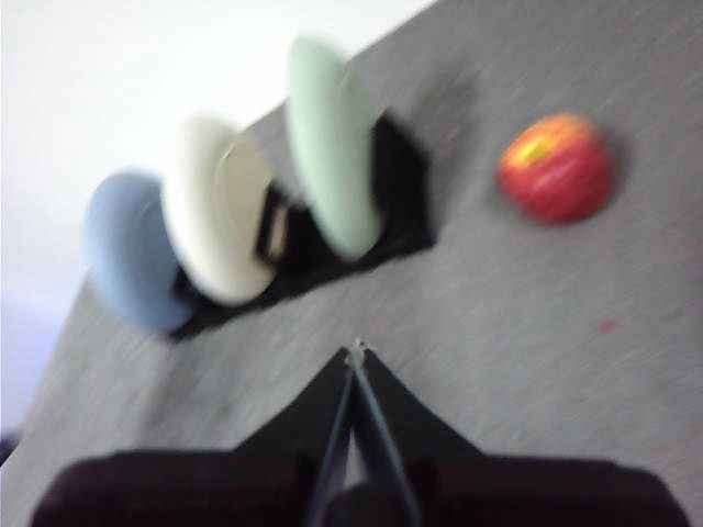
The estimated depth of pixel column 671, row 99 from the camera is 14.8 inches.
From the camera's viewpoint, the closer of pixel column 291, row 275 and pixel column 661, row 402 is pixel column 661, row 402.
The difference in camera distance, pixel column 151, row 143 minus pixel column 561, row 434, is 23.5 inches.
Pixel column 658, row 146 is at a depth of 14.4 inches.
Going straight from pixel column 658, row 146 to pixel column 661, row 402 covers 7.5 inches.
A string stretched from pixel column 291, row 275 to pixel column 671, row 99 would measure 14.7 inches.
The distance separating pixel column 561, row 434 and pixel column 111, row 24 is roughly 31.8 inches.
